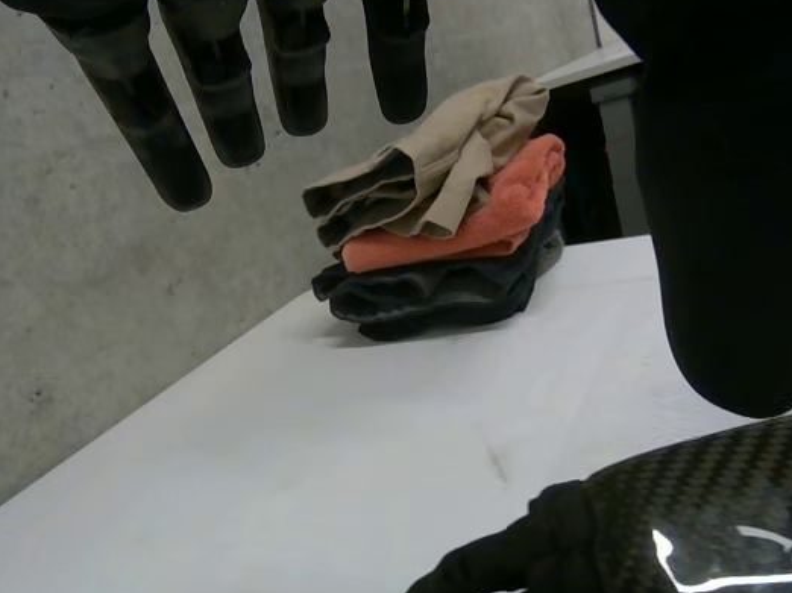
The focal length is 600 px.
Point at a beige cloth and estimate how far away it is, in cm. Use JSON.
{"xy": [421, 182], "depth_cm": 51.7}
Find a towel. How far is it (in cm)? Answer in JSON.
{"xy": [495, 229], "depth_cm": 53.2}
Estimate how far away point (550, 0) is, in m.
1.991
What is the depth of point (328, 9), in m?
1.059
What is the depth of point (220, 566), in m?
0.380
